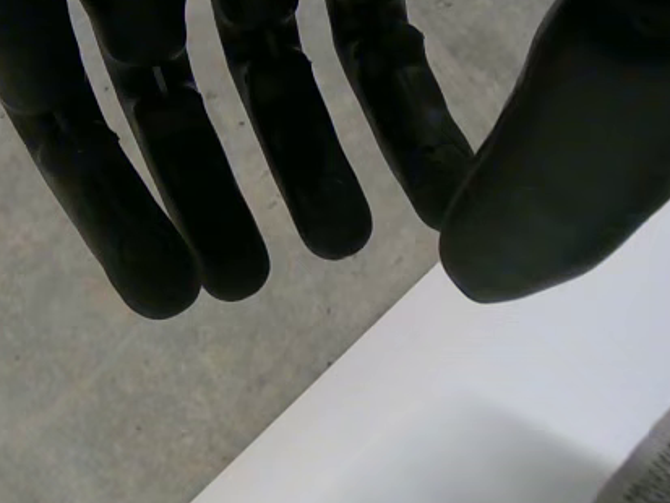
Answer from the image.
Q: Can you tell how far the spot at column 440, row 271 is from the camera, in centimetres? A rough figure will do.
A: 49
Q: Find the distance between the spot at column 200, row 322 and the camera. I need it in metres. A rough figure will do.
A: 0.47
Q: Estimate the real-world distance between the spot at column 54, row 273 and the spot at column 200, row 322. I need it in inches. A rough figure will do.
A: 4
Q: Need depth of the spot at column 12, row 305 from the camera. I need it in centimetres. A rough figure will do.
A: 44
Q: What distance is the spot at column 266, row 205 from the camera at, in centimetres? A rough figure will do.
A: 48
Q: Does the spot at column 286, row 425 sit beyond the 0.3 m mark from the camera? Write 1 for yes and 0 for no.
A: 1
